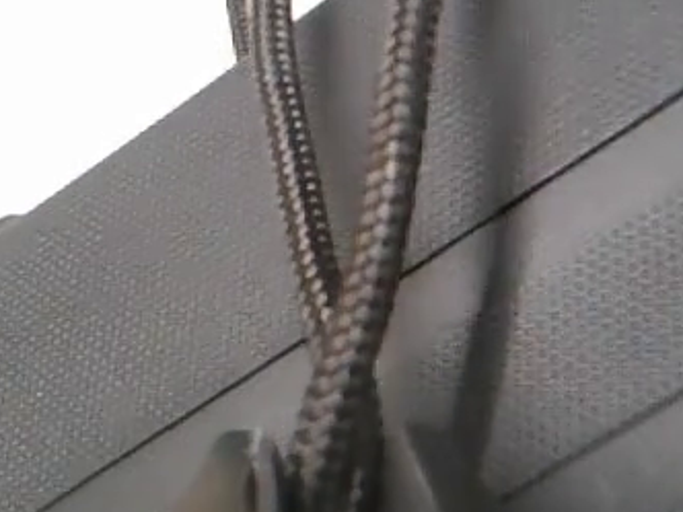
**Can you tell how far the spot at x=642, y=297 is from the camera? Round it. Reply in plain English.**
5 inches.

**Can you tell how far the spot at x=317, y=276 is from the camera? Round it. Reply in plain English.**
5 inches.

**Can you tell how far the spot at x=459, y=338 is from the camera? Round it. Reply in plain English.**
6 inches.

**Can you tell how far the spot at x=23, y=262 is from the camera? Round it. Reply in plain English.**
7 inches.

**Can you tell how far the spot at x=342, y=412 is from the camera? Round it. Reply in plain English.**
5 inches.

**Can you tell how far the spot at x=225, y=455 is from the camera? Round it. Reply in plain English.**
4 inches.

